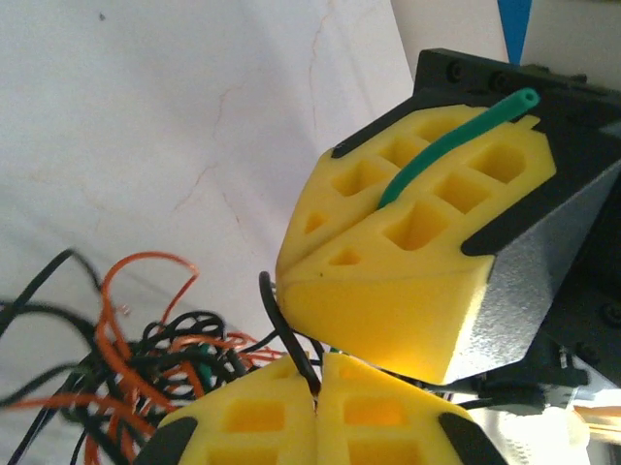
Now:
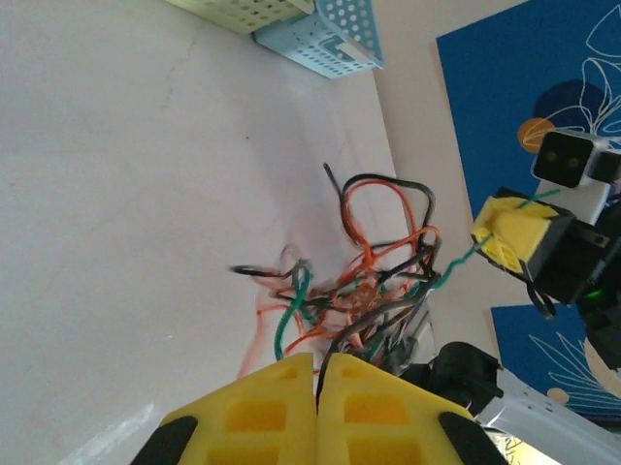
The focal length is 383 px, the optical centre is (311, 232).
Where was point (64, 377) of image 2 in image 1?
out of view
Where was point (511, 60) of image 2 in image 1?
out of view
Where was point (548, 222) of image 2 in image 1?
moved
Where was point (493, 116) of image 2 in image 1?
out of view
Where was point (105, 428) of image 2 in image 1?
out of view
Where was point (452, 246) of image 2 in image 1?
hidden
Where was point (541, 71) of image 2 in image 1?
out of view
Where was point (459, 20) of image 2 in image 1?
out of view
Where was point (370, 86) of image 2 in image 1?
out of view
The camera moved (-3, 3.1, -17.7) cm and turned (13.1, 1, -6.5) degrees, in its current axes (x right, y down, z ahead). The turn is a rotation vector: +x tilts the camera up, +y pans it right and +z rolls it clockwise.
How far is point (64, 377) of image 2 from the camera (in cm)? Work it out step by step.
In image 1: out of view, so can't triangulate
Depth ~ 20.0 cm
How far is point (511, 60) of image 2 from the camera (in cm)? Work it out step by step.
In image 1: out of view, so can't triangulate
Depth ~ 67.2 cm
